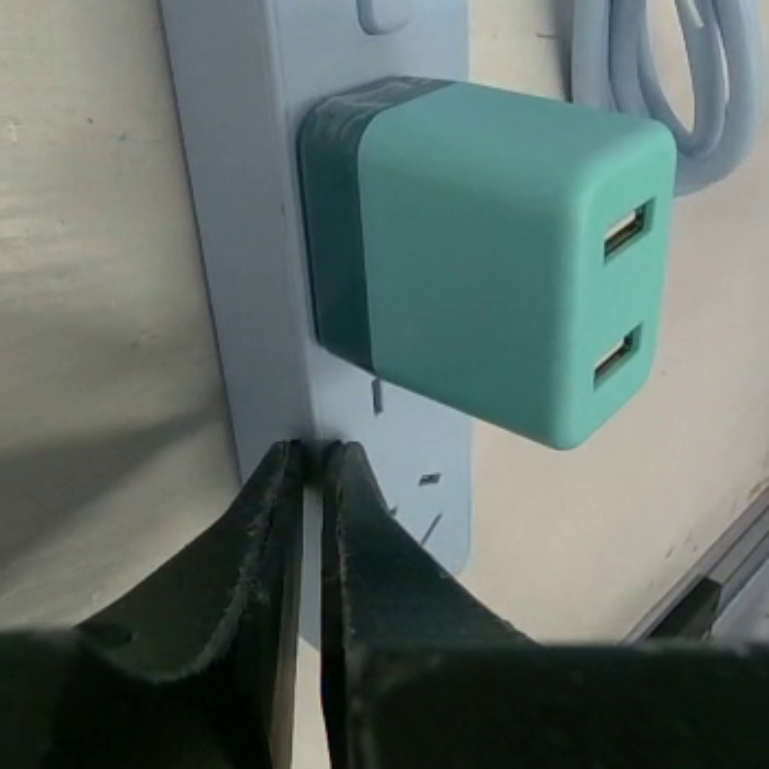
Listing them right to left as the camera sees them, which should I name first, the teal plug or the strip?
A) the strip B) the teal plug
B

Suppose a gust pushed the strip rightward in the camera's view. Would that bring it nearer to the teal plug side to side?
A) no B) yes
B

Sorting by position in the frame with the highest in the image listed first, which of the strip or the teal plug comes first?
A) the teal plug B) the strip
B

